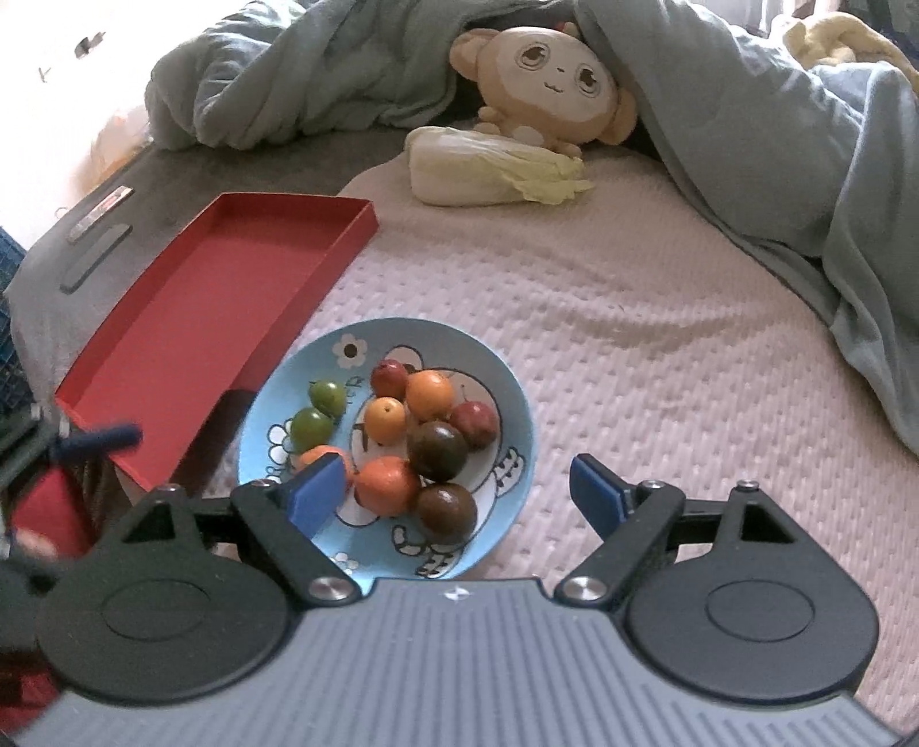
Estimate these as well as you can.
The true width of the brown fruit at (445, 509) is 3.5 cm.
Looking at the red tray and the brown fruit at (445, 509), the camera sits closer to the brown fruit.
The estimated depth of the round blue plate from the camera is 24.7 cm.
